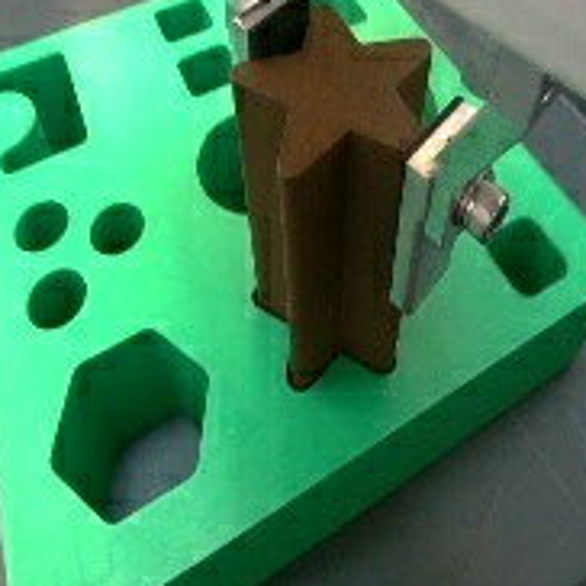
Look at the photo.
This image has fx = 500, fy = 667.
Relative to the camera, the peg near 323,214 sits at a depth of 13.0 cm.
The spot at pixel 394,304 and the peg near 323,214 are 3.2 cm apart.
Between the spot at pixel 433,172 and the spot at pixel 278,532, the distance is 9.9 cm.
